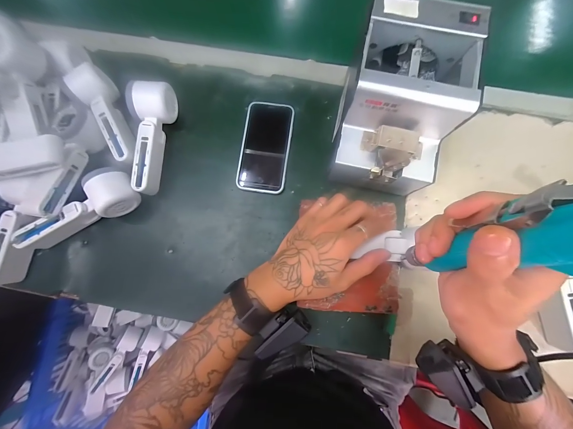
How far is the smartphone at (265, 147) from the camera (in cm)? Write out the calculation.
Edges: (272, 102), (258, 192)
Physical span parallel to the image plane ≈ 14.2 cm
Apparent span = √((272 − 258)² + (192 − 102)²) = 91 px
Focal length ≈ 240 px
Distance = focal length × physical span / apparent span = 240 × 14.2 / 91 = 37.5 cm
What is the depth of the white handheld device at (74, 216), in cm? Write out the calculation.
Edges: (12, 245), (137, 192)
Physical span parallel to the image plane ≈ 19.4 cm
Apparent span = √((137 − 12)² + (245 − 192)²) = 136 px
Distance = focal length × physical span / apparent span = 240 × 19.4 / 136 = 34.2 cm
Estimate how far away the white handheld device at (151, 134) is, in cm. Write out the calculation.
Edges: (151, 80), (151, 195)
Physical span parallel to the image plane ≈ 17.2 cm
Apparent span = 195 − 80 = 115 px
Distance = focal length × physical span / apparent span = 240 × 17.2 / 115 = 35.9 cm
